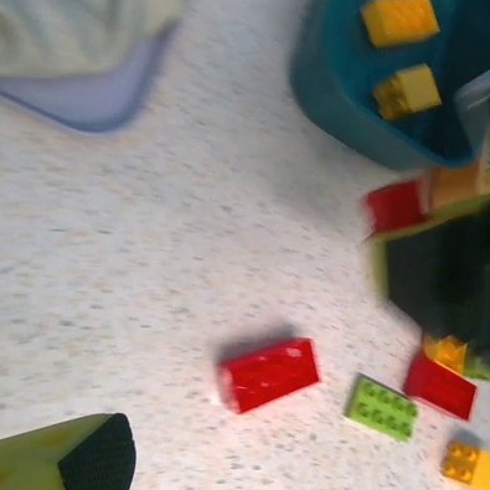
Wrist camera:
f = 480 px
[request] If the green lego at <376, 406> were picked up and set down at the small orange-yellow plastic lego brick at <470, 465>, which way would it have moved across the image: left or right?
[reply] right
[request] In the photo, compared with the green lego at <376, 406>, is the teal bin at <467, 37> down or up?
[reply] up
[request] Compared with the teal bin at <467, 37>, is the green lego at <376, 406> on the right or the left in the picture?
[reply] left
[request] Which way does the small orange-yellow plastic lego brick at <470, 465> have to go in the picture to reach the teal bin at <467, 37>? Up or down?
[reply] up
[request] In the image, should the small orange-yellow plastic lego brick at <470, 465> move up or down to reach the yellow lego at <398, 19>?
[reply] up
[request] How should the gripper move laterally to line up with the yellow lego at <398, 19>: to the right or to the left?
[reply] right
